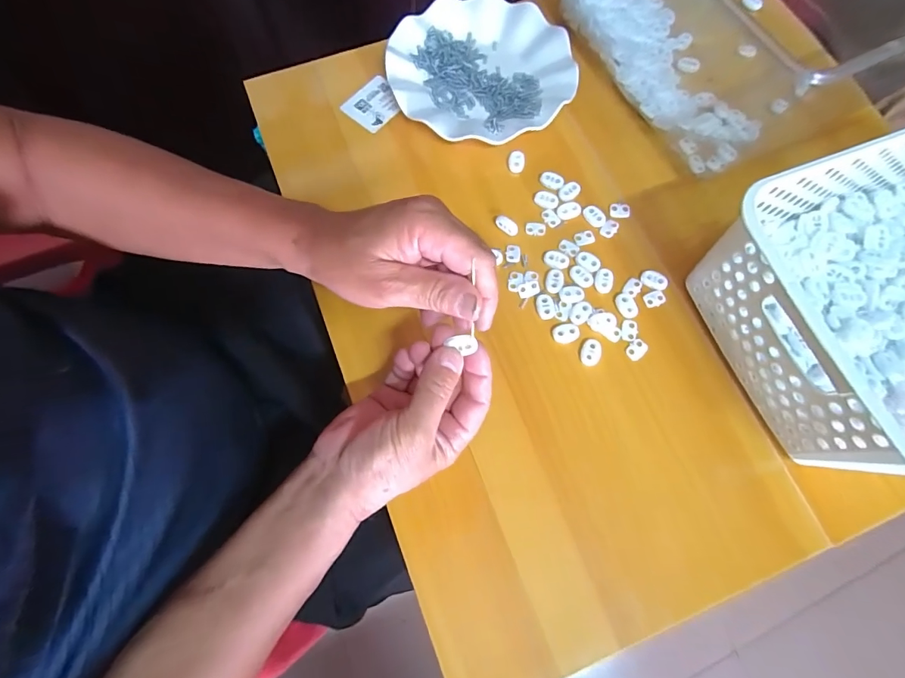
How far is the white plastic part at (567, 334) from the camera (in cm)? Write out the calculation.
Edge pixels: (551, 333), (580, 333)
Physical size ≈ 2.4 cm
Apparent size = 580 - 551 = 29 px
Focal length ≈ 430 px
Distance from the camera = focal length · physical size / apparent size = 430 · 2.4 / 29 = 35.6 cm
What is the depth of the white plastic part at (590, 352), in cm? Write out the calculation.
Edge pixels: (590, 338), (590, 366)
Physical size ≈ 2.4 cm
Apparent size = 366 - 338 = 28 px
Distance from the camera = focal length · physical size / apparent size = 430 · 2.4 / 28 = 36.9 cm
